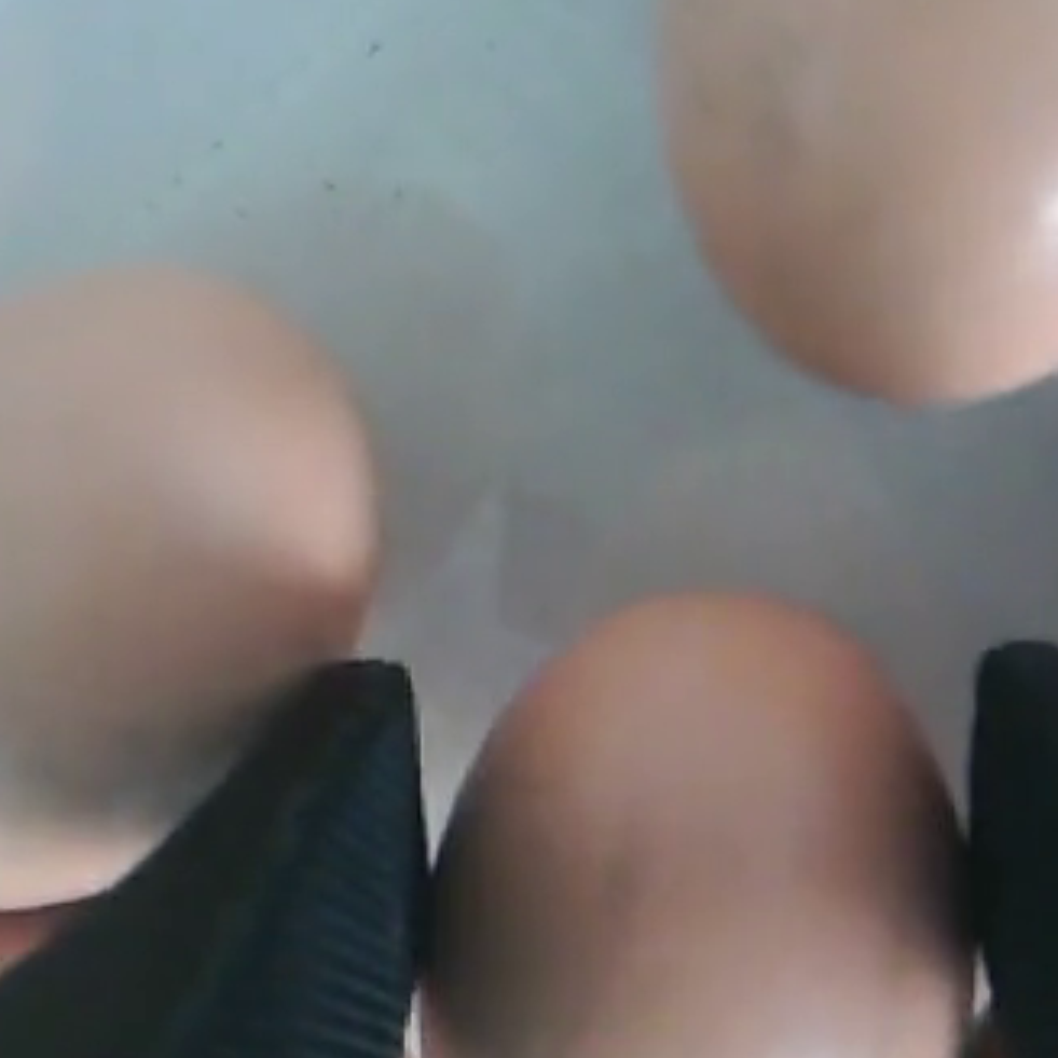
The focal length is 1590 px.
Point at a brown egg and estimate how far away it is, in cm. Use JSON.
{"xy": [700, 949], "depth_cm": 10.1}
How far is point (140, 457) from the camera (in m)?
0.111
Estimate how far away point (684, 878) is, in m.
0.102
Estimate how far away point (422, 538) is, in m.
0.152
